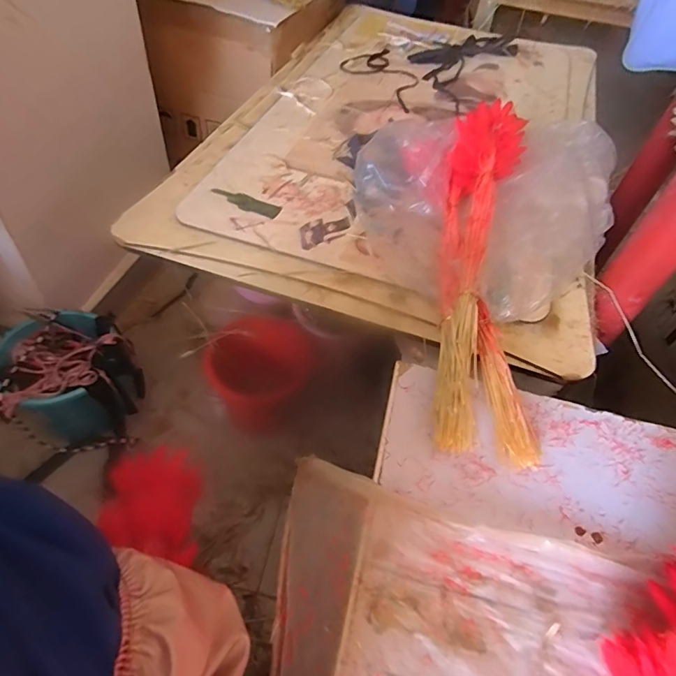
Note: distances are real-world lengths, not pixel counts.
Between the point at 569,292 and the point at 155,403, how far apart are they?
838 mm

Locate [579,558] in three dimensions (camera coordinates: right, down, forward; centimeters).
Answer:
(21.4, 19.5, 40.5)

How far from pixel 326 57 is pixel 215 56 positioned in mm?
262

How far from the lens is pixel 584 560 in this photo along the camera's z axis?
0.404m

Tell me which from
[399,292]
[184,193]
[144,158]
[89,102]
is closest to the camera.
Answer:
[399,292]

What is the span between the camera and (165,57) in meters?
1.087

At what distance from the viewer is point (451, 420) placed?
444 mm

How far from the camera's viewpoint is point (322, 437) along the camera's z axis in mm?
918

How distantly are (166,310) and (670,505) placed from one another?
108.6cm

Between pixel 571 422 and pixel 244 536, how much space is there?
609mm

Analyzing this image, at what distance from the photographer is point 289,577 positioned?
0.379m

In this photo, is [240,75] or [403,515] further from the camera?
[240,75]

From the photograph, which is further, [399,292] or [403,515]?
[399,292]

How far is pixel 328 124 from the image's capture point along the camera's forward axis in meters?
0.918

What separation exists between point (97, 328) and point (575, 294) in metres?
0.844

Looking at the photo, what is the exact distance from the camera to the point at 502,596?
39.3 centimetres

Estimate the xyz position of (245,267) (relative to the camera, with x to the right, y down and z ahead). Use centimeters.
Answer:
(-13.6, -10.3, 67.0)

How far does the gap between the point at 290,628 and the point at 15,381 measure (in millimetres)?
700

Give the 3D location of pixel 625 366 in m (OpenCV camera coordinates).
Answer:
(0.698, 0.069, 1.110)

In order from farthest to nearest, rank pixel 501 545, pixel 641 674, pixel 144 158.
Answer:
pixel 144 158 → pixel 501 545 → pixel 641 674

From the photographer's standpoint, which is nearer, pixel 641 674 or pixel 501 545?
pixel 641 674

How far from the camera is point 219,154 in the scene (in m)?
0.843

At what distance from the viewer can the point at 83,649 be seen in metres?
0.206
